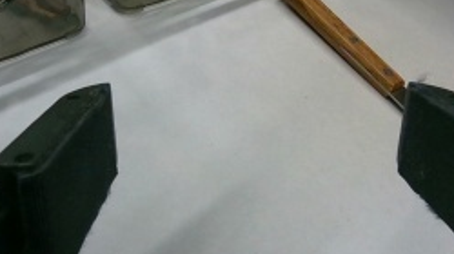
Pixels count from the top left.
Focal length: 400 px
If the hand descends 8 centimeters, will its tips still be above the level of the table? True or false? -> False
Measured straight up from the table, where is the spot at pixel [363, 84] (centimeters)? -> About 0.0 centimeters
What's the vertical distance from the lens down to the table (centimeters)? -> About 14.3 centimeters
